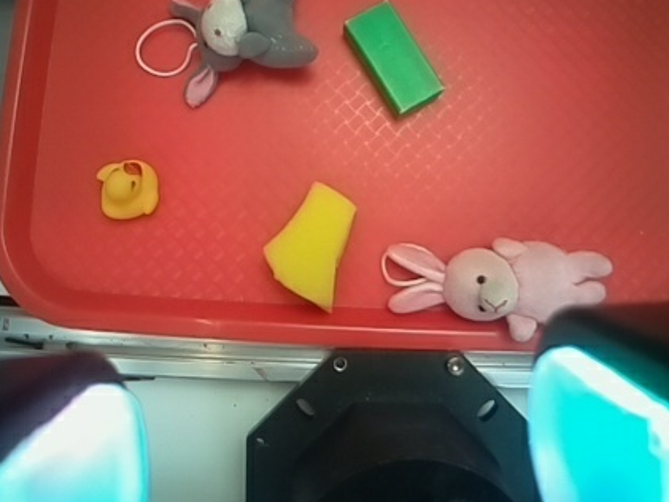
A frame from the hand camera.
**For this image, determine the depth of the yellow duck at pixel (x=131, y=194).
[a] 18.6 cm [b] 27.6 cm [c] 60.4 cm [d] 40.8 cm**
b

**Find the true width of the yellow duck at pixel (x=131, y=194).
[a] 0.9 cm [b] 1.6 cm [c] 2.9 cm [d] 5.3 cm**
c

